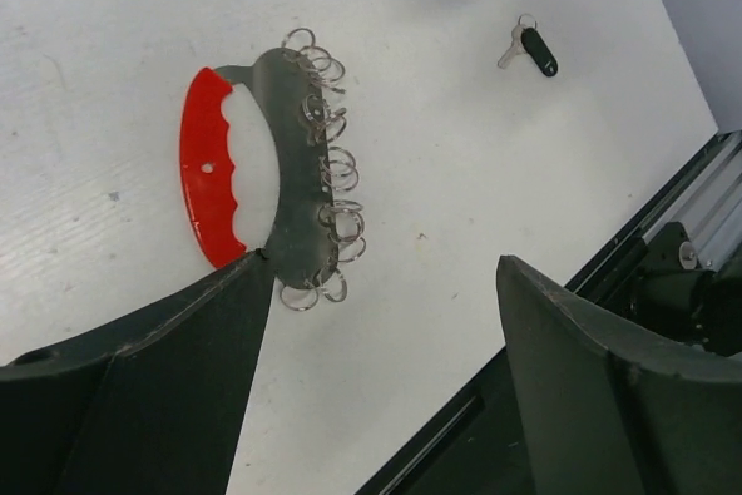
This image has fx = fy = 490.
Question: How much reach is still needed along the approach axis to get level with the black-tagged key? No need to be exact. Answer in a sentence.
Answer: The fingertips would draw even with the black-tagged key after a forward move of 298 mm.

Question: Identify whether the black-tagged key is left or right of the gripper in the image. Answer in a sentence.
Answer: To reach the black-tagged key, the hand has to go right.

